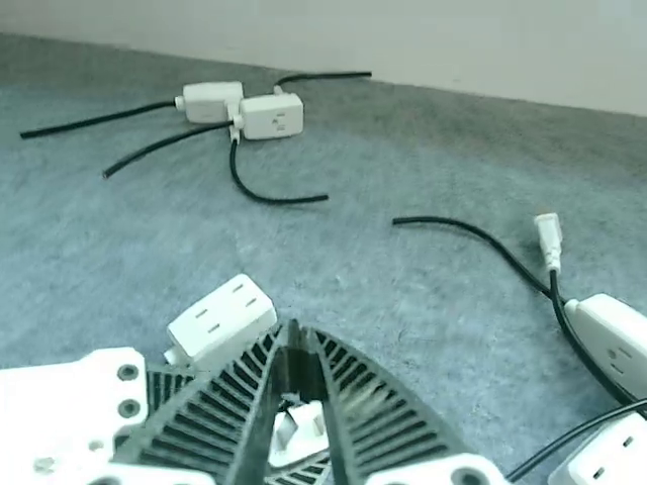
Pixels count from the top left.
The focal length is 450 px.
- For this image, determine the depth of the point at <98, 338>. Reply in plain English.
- The camera is separated from the point at <98, 338> by 23.9 centimetres.
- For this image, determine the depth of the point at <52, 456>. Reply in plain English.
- The camera is separated from the point at <52, 456> by 10.7 centimetres.
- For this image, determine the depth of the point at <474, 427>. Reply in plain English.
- The camera is separated from the point at <474, 427> by 20.9 centimetres.
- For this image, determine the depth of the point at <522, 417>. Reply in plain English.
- The camera is separated from the point at <522, 417> by 21.4 centimetres.
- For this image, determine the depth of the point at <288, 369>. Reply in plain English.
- The camera is separated from the point at <288, 369> by 11.3 centimetres.
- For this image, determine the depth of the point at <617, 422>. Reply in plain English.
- The camera is separated from the point at <617, 422> by 19.2 centimetres.
